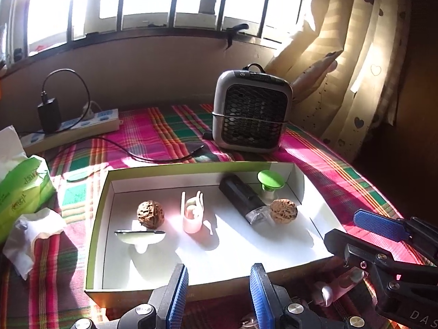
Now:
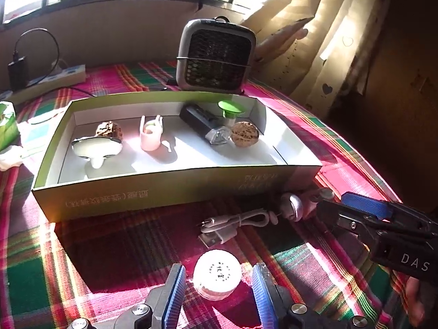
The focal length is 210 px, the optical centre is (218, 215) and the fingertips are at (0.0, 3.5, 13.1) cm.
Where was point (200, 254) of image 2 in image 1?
out of view
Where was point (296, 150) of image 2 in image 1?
[332, 228]
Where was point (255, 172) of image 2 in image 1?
[292, 271]
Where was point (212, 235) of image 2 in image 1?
[251, 328]
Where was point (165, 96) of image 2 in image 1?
[203, 167]
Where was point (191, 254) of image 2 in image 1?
out of view
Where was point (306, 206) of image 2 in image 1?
[336, 293]
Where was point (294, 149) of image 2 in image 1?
[331, 227]
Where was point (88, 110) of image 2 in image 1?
[125, 180]
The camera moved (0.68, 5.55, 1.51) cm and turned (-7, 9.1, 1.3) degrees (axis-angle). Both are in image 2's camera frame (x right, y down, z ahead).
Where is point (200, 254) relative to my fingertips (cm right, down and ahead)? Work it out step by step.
Match in image 1: out of view, so can't triangulate
Estimated depth ≈ 13.9 cm
Right of the camera = (x − centre x) × depth ÷ focal length = (200 − 218) × 13.9 ÷ 210 = -1.2 cm
Down from the camera = (y − centre y) × depth ÷ focal length = (254 − 215) × 13.9 ÷ 210 = 2.6 cm
Offset = (right, down, depth) − fingertips = (-1.2, 2.6, 13.9) − (0.0, 3.5, 13.1) = (-1.2, -0.9, 0.8) cm
If I closed now, would that point be between the fingertips? maybe
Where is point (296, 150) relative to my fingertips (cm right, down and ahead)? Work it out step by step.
Match in image 1: (332, 228)
Lens distortion: too large to triangulate
Estimated depth ≈ 21.0 cm
Right of the camera ≈ 8.6 cm
Down from the camera ≈ -7.1 cm
Offset = (right, down, depth) − fingertips = (8.6, -7.1, 21.0) − (0.0, 3.5, 13.1) = (8.6, -10.6, 7.9) cm
If I closed now, would that point be between the fingertips? no
